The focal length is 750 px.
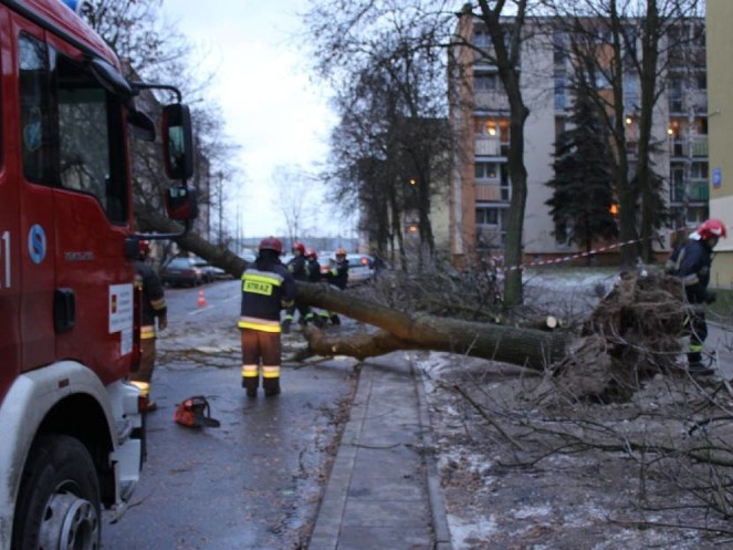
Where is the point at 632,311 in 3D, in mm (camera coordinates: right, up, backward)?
(2421, -332, -6826)

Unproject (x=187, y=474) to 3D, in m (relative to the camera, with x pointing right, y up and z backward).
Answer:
(-1.32, -1.46, -5.52)

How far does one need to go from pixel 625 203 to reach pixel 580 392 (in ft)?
62.9

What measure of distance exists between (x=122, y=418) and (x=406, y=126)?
984 inches

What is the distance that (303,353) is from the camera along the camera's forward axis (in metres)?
10.7

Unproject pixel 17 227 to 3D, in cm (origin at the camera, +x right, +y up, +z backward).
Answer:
(-120, 16, -257)

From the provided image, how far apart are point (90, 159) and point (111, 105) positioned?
40cm

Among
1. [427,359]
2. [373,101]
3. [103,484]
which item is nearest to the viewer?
[103,484]

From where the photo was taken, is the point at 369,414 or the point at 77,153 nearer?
the point at 77,153

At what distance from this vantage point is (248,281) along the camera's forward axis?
26.9 ft

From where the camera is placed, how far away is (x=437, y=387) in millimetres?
8322

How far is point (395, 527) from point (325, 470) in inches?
57.2

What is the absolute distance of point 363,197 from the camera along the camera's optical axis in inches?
1513

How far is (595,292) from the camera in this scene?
895 centimetres

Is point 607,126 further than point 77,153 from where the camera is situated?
Yes

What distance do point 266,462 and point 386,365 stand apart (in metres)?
4.56

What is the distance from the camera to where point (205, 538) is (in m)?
4.29

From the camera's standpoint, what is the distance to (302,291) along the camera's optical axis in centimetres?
1050

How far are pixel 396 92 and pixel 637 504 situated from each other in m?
19.6

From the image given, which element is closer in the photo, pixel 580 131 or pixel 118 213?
pixel 118 213

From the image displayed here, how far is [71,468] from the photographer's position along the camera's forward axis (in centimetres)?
285

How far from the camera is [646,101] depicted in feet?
72.5

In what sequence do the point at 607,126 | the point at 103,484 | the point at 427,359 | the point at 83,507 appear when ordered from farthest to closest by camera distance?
the point at 607,126 > the point at 427,359 > the point at 103,484 > the point at 83,507
